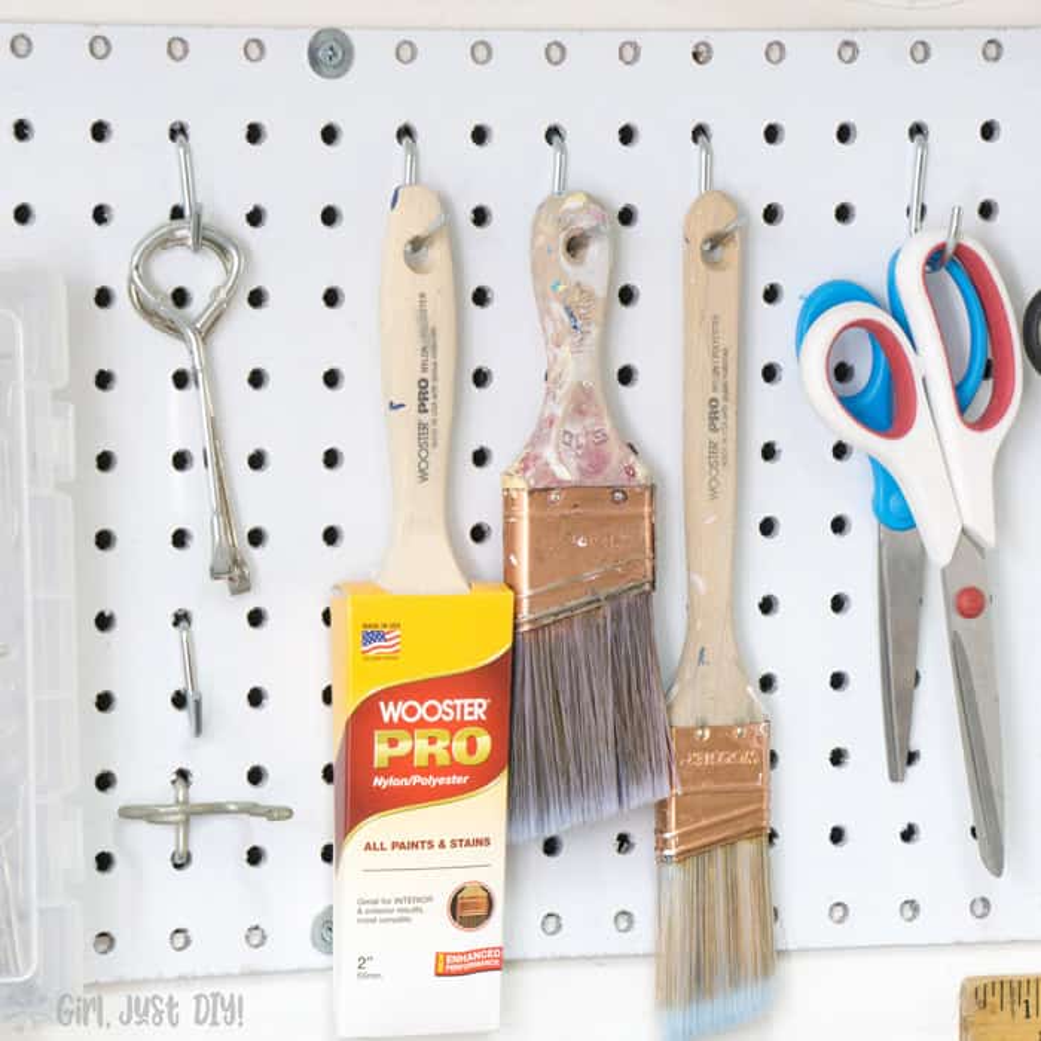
the scissors at x=928, y=481 end-to-end length (centimetres)	19.7
the red and yellow box label span (centimetres)	12.9
the used paint brush at x=716, y=686 long side (centimetres)	26.0
width across the red and yellow box label (centimetres)	4.9
camera-to-wooden brush handle at x=710, y=473 distance (centimetres)	78.1
spatial distance the used paint brush at x=716, y=686 to the scissors at x=928, y=481 (centimetres)	9.1
